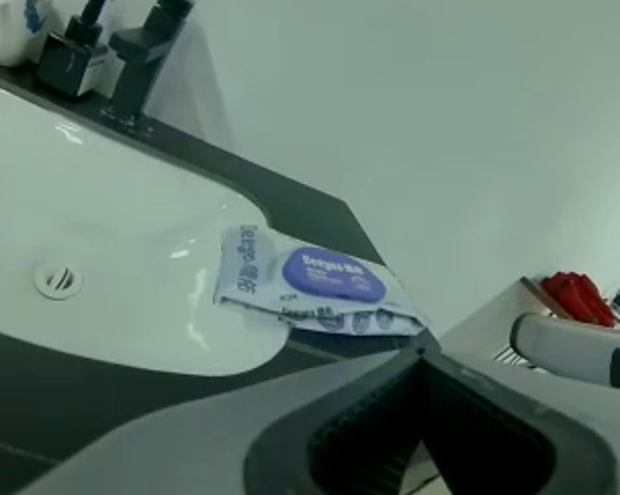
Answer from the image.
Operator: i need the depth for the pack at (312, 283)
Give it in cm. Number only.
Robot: 29.2
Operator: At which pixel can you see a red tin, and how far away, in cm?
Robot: Not in frame
